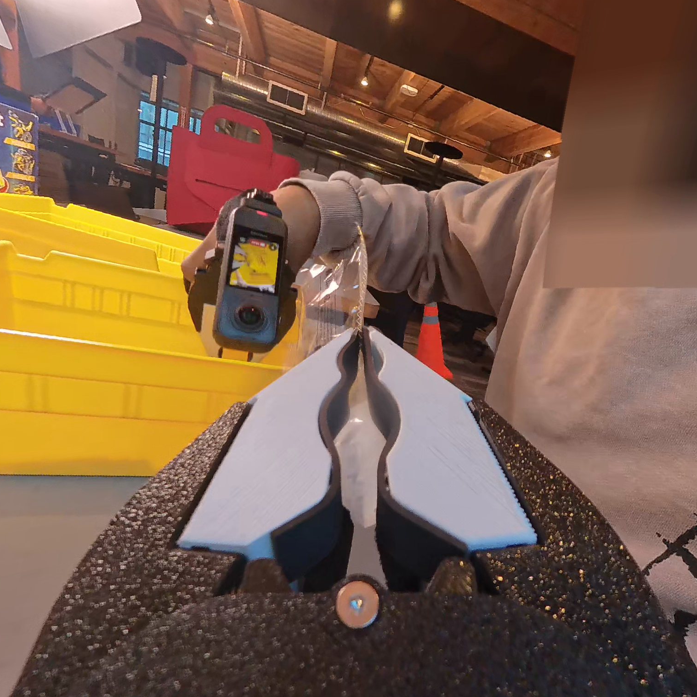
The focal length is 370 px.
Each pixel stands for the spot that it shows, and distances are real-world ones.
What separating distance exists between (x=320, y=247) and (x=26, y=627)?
1.081 feet

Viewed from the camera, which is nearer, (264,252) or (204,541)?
(204,541)

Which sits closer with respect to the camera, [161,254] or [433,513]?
[433,513]

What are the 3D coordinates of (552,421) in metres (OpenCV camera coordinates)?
(0.165, 0.060, 0.286)

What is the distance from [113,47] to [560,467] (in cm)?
699.1

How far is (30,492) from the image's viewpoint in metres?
0.231

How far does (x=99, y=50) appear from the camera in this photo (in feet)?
16.591

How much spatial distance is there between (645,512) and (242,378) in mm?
266

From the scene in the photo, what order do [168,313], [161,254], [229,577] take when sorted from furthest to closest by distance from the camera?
1. [161,254]
2. [168,313]
3. [229,577]

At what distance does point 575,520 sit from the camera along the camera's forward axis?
0.064 m

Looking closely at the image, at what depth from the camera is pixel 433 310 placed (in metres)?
2.637

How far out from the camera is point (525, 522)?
0.210ft

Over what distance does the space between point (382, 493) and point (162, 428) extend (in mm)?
220

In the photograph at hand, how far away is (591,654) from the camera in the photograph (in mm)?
43

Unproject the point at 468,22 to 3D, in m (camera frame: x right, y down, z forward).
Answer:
(1.064, -2.808, 3.352)

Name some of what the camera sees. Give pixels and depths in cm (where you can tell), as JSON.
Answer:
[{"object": "yellow bin", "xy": [70, 359], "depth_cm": 21.2}, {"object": "red bag", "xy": [225, 172], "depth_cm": 104.9}, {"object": "clear plastic bag", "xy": [339, 292]}, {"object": "orange cone", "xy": [432, 340], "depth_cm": 264.1}]

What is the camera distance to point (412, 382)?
0.103 metres

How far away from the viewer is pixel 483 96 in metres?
3.583
